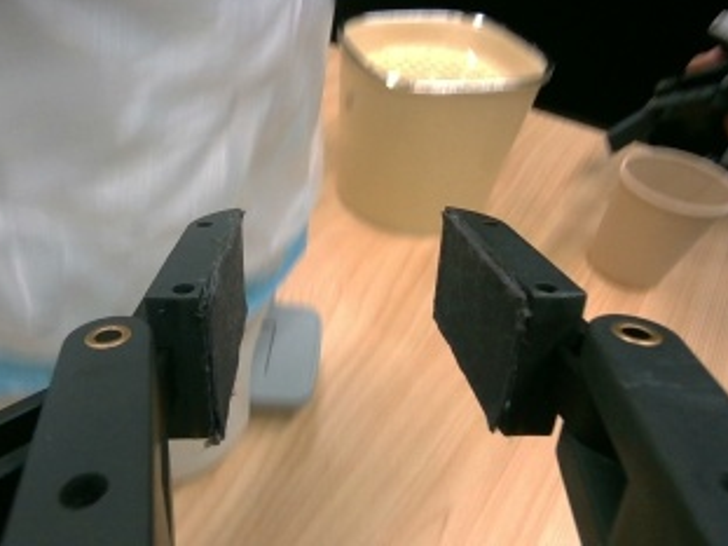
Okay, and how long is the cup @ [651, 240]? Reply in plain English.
Along its longest axis, the cup @ [651, 240] measures 3.9in.

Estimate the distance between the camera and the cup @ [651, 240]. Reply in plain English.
Along the camera's viewing axis, the cup @ [651, 240] is 13.7in out.

